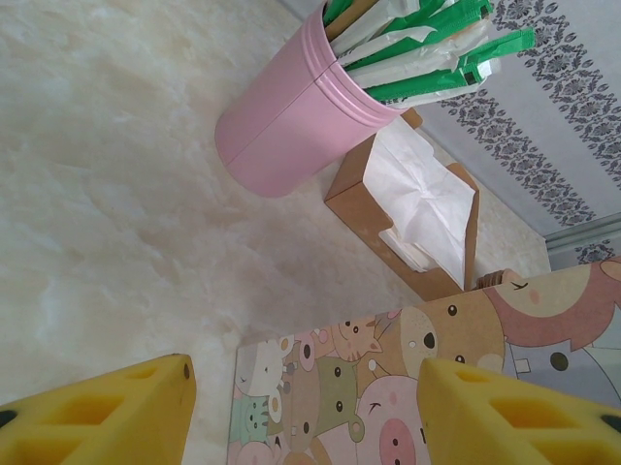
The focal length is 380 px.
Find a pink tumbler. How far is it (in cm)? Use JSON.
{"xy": [303, 113], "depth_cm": 29.0}
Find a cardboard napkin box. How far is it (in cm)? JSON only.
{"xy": [350, 201], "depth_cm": 41.8}
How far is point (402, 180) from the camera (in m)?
0.47
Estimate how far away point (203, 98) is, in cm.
37.6
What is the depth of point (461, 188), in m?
0.57
